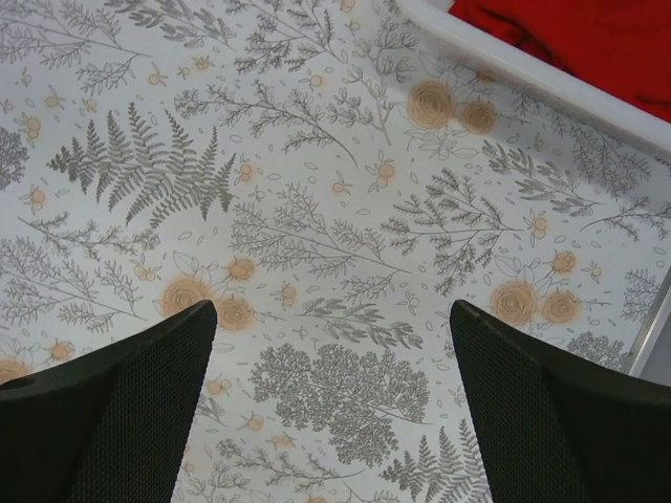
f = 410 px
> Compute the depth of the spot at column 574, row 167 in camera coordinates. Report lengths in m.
~0.343 metres
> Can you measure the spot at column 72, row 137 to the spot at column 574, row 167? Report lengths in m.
~0.422 metres
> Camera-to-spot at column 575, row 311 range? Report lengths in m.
~0.352 metres
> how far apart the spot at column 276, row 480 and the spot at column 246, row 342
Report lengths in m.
~0.127 metres
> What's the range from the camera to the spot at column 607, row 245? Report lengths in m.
~0.348 metres
